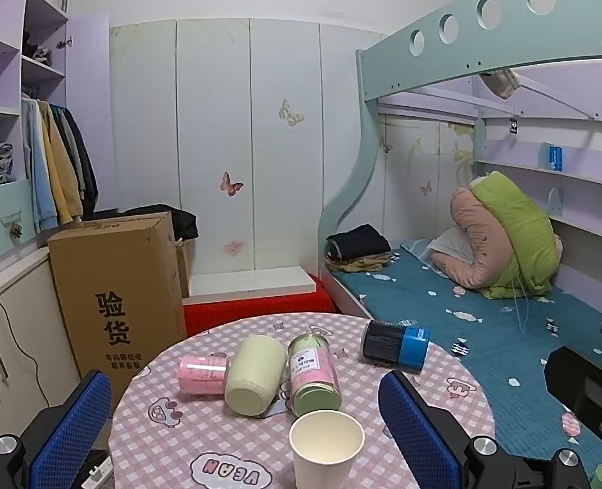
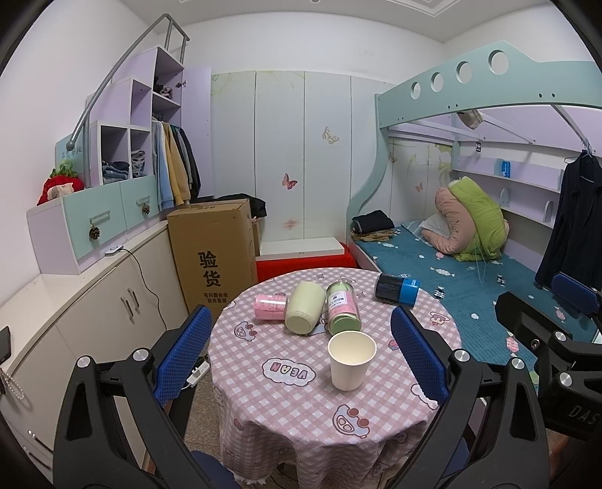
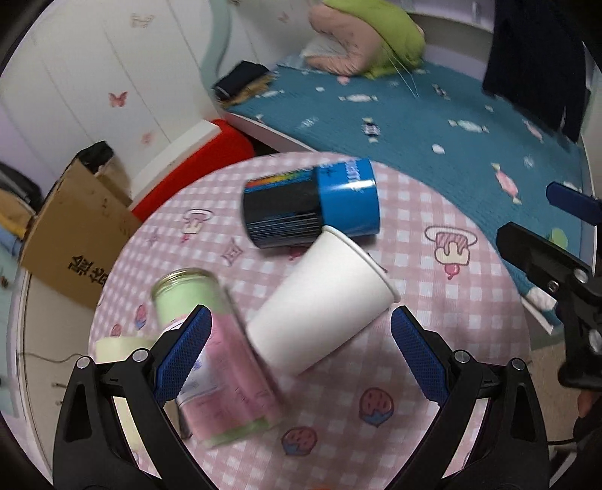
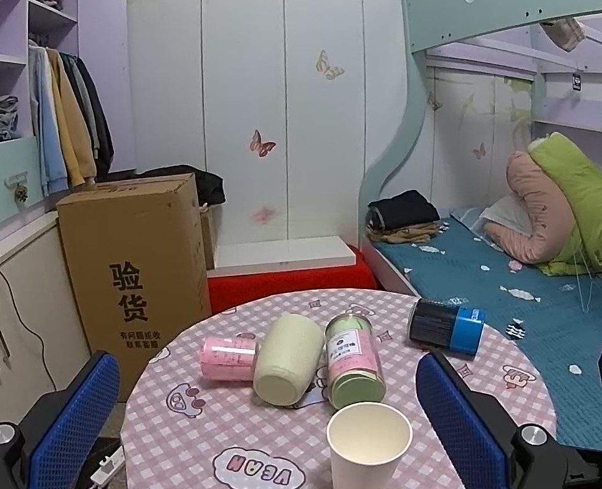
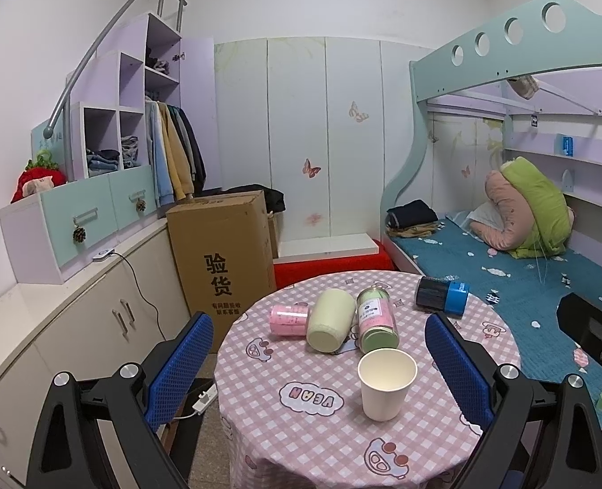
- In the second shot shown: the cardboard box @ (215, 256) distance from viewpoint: 1.24 m
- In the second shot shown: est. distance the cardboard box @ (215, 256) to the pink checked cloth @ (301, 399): 1.06 m
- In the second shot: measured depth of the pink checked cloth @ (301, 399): 0.31 m
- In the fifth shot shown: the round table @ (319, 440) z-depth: 0.29 m
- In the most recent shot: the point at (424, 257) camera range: 1.43 m
